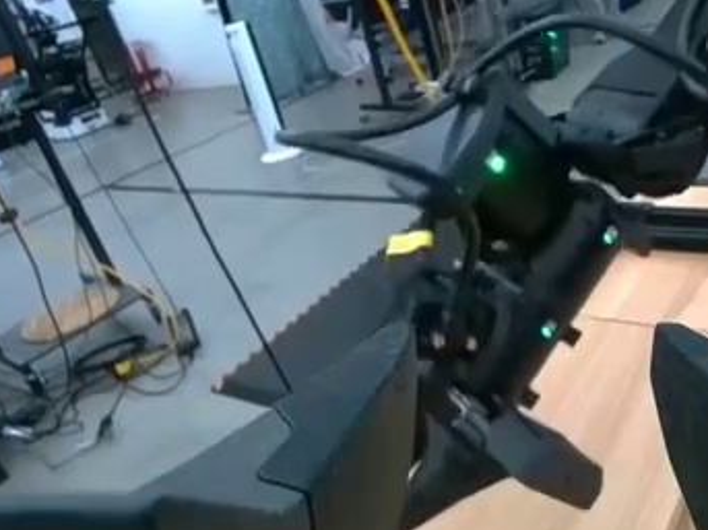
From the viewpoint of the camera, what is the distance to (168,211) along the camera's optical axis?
14.029 feet

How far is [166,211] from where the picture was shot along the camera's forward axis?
4.287 m

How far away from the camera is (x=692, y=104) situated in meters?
0.316

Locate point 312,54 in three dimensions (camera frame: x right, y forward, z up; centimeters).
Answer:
(-33.5, 590.1, 182.8)

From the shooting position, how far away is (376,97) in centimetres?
507.5

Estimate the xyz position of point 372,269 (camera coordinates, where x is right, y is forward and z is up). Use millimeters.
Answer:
(87, 2767, -16)

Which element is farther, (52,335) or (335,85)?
(335,85)

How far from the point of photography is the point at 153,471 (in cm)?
207.5

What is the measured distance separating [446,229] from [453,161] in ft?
0.113

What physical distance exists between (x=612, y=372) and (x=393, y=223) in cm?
268.3

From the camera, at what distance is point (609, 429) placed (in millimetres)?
447

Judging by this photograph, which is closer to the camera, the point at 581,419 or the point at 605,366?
the point at 581,419

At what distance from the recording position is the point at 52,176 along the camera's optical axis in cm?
298.4

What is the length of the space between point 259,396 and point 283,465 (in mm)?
2224

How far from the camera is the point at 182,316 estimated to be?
9.155 ft

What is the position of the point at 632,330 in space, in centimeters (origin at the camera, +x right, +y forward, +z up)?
(23.4, 53.3, -5.6)

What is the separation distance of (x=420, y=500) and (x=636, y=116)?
0.223m

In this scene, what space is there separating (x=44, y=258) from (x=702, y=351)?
3919 millimetres

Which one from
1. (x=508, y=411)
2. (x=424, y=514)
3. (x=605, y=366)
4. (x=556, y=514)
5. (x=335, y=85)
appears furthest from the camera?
(x=335, y=85)

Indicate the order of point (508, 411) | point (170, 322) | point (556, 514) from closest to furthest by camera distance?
point (508, 411) < point (556, 514) < point (170, 322)

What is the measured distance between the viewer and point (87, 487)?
6.929 feet

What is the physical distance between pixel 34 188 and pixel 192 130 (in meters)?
1.930
